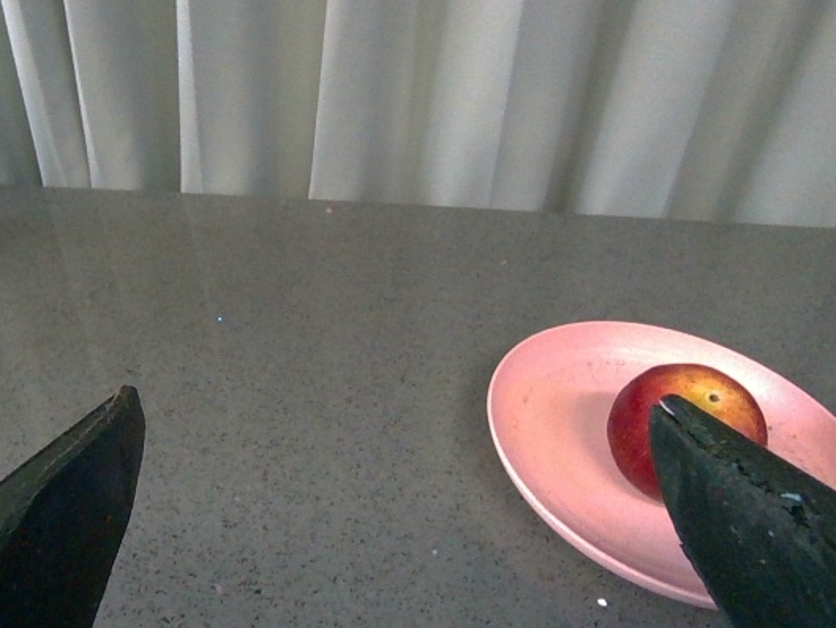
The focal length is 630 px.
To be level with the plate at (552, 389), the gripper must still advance 27 cm.
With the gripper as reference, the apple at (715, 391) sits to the right.
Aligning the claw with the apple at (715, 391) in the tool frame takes 21 cm to the right and 16 cm down.
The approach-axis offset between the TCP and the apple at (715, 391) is 20 cm.
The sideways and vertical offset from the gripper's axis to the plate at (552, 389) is 15 cm to the right and 22 cm down.
